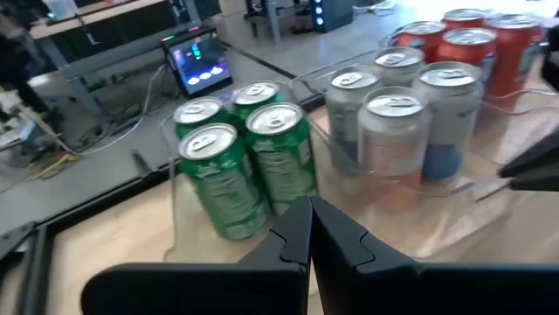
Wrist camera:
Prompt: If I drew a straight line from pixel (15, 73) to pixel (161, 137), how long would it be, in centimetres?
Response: Best guess: 162.1 cm.

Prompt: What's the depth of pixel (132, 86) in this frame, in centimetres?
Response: I'd estimate 296.7 cm.

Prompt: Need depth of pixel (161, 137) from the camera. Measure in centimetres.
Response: 231.0 cm.

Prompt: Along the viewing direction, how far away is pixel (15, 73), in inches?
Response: 101.9 in or so.

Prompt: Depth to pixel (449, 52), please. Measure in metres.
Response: Roughly 0.329 m from the viewpoint.

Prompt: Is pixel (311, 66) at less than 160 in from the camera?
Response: Yes

